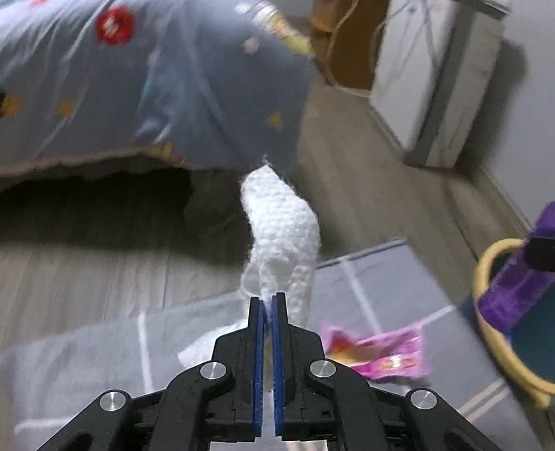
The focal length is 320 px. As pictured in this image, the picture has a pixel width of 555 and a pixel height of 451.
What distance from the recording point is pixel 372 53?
1298mm

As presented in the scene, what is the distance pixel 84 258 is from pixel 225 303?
470mm

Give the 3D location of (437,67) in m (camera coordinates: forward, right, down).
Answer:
(0.765, 0.461, -0.450)

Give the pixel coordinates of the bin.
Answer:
(537,332)

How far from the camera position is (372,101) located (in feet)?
3.96

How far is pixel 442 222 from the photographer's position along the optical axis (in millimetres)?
831

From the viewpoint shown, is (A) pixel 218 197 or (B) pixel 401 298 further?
(A) pixel 218 197

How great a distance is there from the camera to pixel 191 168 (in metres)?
0.56

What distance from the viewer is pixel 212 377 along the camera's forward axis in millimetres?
75

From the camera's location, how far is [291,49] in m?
0.49

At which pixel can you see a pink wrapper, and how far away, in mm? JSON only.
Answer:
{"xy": [374, 350], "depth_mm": 296}

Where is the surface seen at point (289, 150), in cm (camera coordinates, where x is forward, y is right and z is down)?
(59.8, 2.2, -14.2)

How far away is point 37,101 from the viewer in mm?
464

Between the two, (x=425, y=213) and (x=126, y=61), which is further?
(x=425, y=213)

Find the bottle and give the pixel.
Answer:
(518, 293)

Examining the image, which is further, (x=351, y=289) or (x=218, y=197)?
(x=218, y=197)

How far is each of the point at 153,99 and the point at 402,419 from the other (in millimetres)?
558

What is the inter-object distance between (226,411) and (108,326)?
29.7 cm

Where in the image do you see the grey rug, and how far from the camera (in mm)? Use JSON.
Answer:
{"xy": [101, 363], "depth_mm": 273}

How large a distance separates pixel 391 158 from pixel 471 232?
0.37 m

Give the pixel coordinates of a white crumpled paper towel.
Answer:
[282, 232]

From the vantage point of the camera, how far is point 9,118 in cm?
46.8
